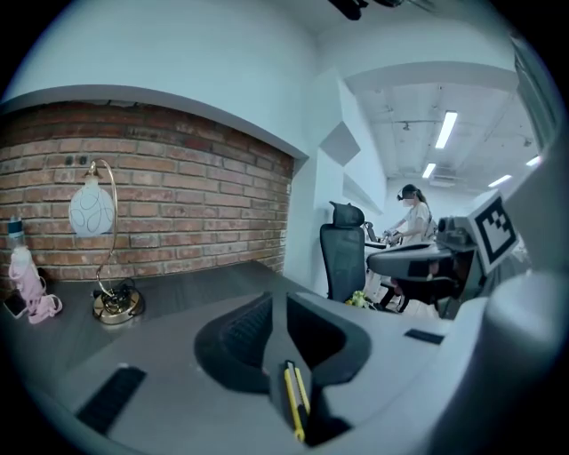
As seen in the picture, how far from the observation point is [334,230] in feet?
2.475

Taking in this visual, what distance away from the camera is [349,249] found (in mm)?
820

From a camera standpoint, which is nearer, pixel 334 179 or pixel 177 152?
pixel 177 152

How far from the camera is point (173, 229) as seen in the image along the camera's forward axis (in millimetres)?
447

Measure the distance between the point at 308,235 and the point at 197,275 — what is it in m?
0.619

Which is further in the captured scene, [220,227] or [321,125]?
[321,125]

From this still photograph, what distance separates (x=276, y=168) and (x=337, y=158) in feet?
1.575

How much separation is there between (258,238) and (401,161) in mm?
4810

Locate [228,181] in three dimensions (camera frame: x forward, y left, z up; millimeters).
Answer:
(585, 258, 212)

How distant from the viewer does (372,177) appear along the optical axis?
2.166m

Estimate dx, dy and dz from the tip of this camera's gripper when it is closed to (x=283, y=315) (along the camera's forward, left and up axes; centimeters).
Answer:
(23.6, 0.8, -20.1)

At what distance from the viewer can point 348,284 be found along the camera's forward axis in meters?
0.772

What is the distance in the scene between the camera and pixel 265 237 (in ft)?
2.603

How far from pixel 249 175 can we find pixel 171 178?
0.365 m

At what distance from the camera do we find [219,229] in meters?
0.589

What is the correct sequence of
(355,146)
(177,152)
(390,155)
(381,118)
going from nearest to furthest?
(177,152), (355,146), (381,118), (390,155)

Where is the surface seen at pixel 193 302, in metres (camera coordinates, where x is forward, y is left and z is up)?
(0.331, 0.273, -0.231)

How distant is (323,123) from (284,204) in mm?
570

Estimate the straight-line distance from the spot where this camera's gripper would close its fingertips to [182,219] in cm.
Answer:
55.4

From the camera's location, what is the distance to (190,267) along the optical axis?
0.508m

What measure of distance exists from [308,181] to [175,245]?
76.9cm

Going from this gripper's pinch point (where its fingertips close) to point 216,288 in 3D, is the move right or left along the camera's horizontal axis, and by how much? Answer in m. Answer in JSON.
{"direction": "left", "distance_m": 0.248}

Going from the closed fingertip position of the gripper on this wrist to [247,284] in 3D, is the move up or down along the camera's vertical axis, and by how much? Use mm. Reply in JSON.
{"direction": "down", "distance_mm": 173}

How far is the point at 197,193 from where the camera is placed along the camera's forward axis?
498 millimetres

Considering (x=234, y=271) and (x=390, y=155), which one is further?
(x=390, y=155)

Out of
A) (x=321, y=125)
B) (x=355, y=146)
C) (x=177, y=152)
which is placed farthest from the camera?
(x=355, y=146)

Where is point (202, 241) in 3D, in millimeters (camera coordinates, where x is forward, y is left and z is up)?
(538, 357, -64)
